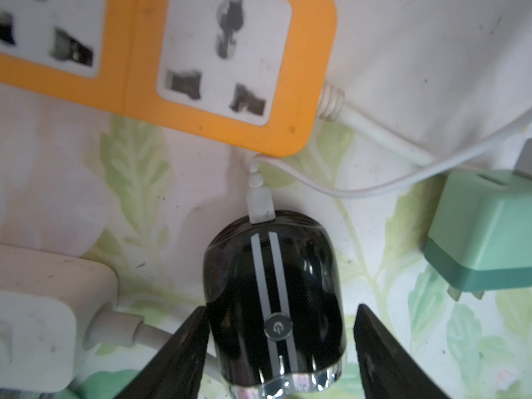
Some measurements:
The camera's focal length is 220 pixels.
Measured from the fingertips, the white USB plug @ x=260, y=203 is 0.047 m away.
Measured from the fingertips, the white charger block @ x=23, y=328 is 0.096 m away.
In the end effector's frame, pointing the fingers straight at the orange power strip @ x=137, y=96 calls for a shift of 0.044 m to the left and 0.082 m up.
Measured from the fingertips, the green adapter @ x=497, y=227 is 0.093 m away.
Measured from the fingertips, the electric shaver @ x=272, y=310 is 0.021 m away.
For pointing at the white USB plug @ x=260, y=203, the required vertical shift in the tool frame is up.
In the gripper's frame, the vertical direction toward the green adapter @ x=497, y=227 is up.
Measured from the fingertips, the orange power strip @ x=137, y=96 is 0.093 m away.
